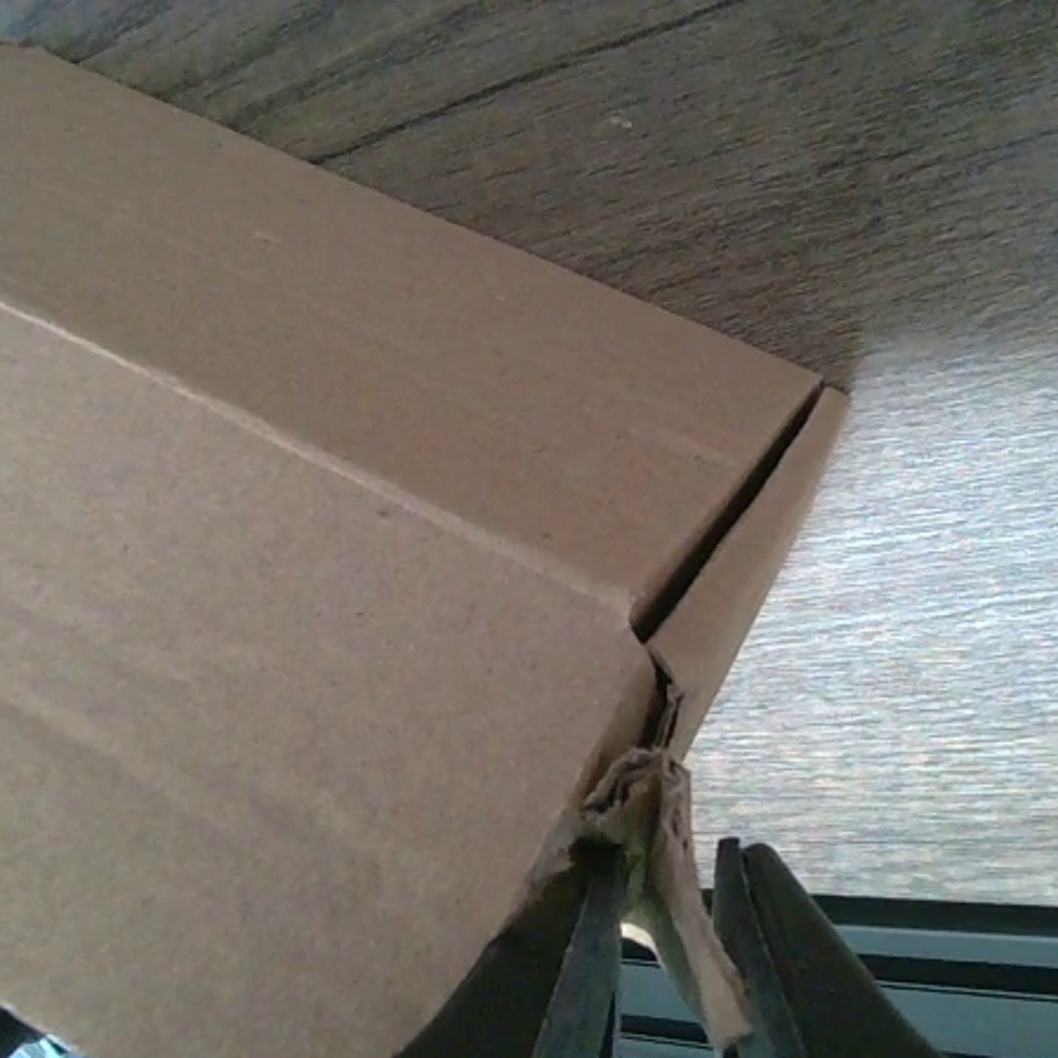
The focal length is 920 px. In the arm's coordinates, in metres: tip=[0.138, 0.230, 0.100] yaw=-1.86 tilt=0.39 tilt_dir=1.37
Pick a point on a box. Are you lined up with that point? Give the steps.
Box: pixel (328, 524)
Where the gripper would land: (849, 547)
Error right in the picture ≈ -0.035 m
Error up in the picture ≈ 0.037 m
Picture right, in the arm's axes = (cos(yaw), sin(yaw)) = (cos(-1.86), sin(-1.86)) = (-0.285, -0.958)
Picture up, in the arm's axes = (-sin(yaw), cos(yaw)) = (0.958, -0.285)
Move = error right · picture right + error up · picture up = -0.035 · (-0.285, -0.958) + 0.037 · (0.958, -0.285) = (0.045, 0.023) m
Target = tip + move = (0.138, 0.230) + (0.045, 0.023) = (0.183, 0.253) m
Distance to move = √(0.045² + 0.023²) = 0.051 m
Lined up (within 0.02 m)? 0.051 ≥ 0.02, so no
